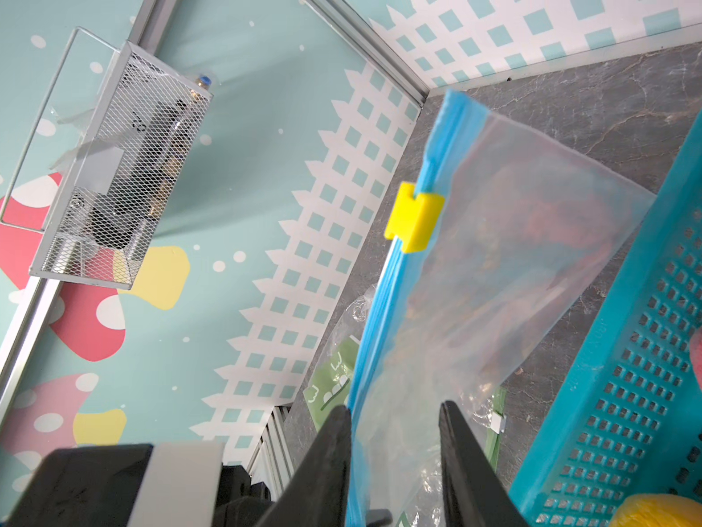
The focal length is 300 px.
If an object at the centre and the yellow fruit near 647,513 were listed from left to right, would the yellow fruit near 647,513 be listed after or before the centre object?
after
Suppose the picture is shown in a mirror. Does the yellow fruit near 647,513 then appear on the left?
yes
